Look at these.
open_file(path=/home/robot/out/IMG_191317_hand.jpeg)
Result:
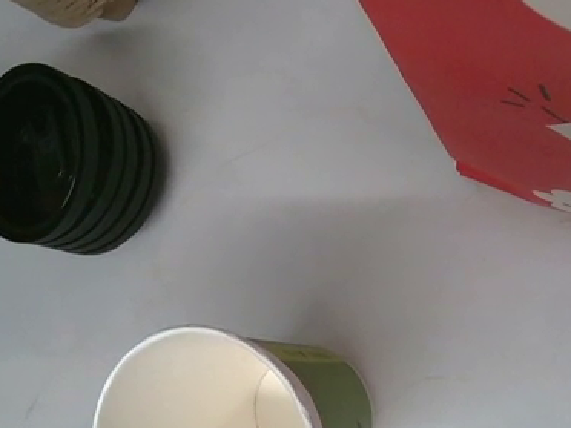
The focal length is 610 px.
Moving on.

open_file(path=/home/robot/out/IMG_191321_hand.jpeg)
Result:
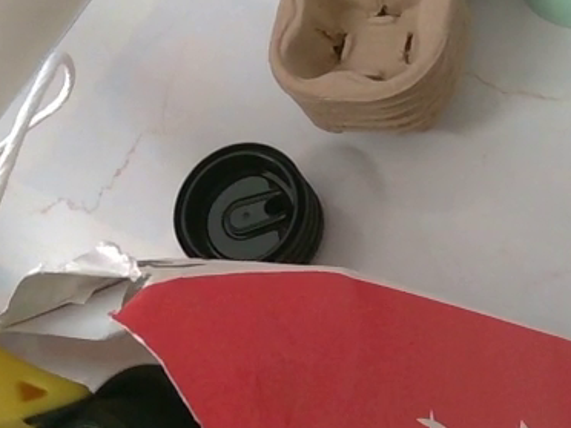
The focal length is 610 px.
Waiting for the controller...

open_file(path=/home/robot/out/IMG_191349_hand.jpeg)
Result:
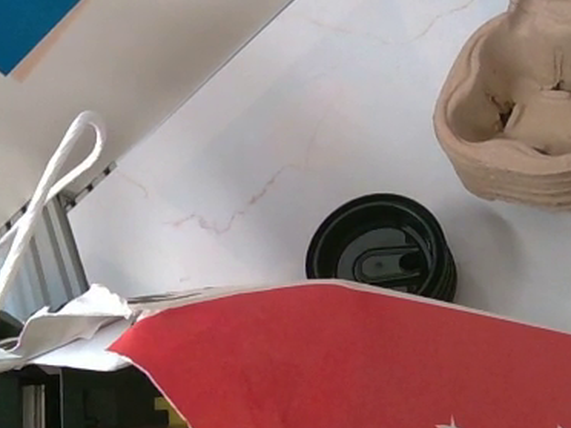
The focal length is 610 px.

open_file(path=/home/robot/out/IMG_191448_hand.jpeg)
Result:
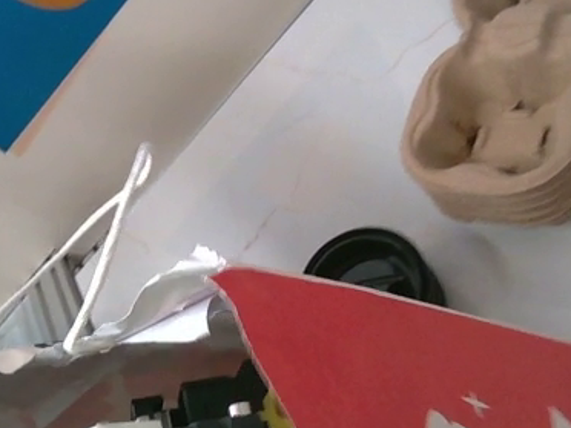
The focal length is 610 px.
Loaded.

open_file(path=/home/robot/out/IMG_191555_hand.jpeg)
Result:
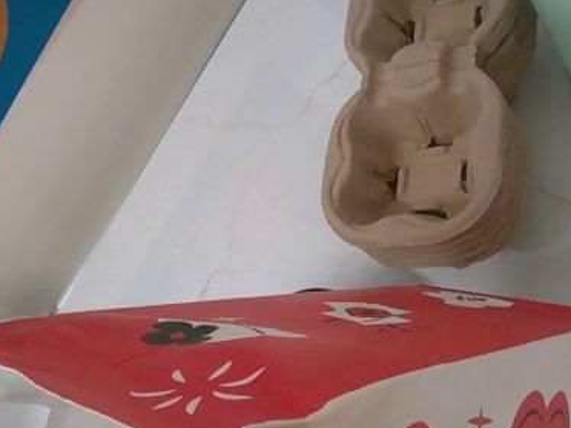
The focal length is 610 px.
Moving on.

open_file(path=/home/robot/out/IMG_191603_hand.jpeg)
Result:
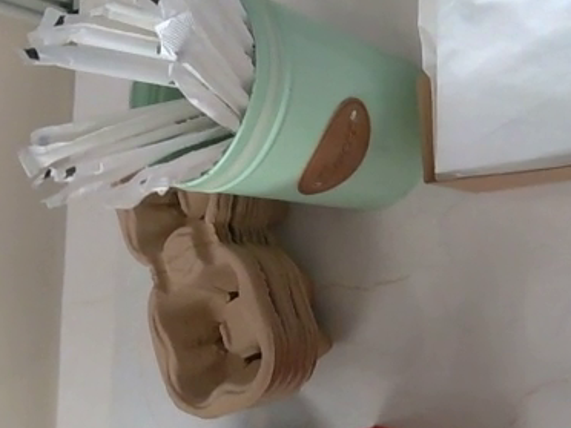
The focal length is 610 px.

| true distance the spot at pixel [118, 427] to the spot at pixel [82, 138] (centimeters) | 41.5 |
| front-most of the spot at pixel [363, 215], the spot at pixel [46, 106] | spot at pixel [363, 215] |
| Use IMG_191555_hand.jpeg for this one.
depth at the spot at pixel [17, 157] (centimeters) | 67.1 |
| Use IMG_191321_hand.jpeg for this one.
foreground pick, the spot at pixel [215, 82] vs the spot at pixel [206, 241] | spot at pixel [206, 241] |
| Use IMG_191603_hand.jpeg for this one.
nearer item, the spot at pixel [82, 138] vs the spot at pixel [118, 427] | spot at pixel [82, 138] |
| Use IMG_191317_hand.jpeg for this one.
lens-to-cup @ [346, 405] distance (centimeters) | 23.4 |
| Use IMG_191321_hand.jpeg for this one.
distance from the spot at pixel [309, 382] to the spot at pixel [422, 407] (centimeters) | 3.9 |
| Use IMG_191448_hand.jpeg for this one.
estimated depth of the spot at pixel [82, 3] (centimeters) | 66.2 |
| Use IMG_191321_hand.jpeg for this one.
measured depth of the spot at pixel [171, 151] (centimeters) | 51.4 |
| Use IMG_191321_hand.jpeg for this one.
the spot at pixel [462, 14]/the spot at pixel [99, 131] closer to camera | spot at pixel [462, 14] |
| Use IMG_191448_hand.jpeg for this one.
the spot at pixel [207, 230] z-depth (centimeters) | 61.1 |
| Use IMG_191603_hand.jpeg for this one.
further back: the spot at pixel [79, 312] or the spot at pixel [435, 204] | spot at pixel [79, 312] |
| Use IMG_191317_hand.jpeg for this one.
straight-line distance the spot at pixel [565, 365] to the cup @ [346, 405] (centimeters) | 9.5 |
